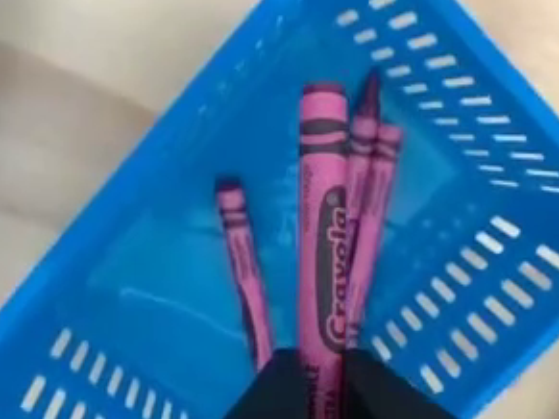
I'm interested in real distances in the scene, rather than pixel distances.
the spot at pixel column 525, row 91 / the spot at pixel column 16, row 185 distance	15 cm.
depth reading for the spot at pixel column 475, row 114	17 cm.
measured depth of the spot at pixel column 137, row 233	20 cm.
direct distance the spot at pixel column 402, row 256–the spot at pixel column 221, row 208	6 cm.
d_depth(the spot at pixel column 221, row 208, the spot at pixel column 525, row 91)	5 cm.
the spot at pixel column 12, row 85 camera depth	19 cm.
